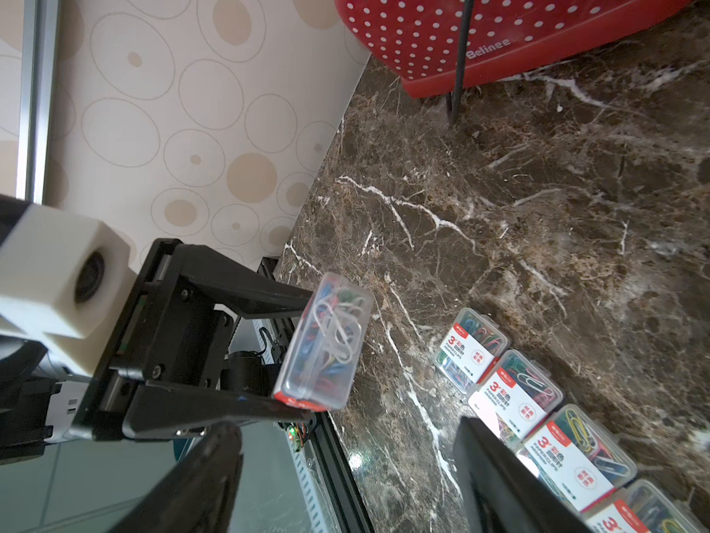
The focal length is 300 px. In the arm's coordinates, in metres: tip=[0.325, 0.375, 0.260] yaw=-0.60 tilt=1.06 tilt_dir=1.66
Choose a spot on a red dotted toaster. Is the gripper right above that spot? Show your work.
Red dotted toaster: at (522, 34)
Where the gripper would land: (568, 385)
Offset right in the picture ~ 0.026 m, after correcting for the viewing angle (in raw pixels, the point is left of the landing spot)
Offset up in the picture ~ 0.283 m
Picture right, in the arm's axes = (cos(yaw), sin(yaw)) = (cos(-0.60), sin(-0.60)) = (0.825, -0.565)
Picture up, in the arm's axes = (-sin(yaw), cos(yaw)) = (0.565, 0.825)
Move = offset right * picture right + offset up * picture up = 0.026 * (0.825, -0.565) + 0.283 * (0.565, 0.825) = (0.181, 0.219) m
Target = tip + move = (0.325, 0.375) + (0.181, 0.219) = (0.506, 0.594) m
Length of the move = sqrt(0.181**2 + 0.219**2) = 0.284 m
Lined up (within 0.02 m)? 0.284 >= 0.02, so no
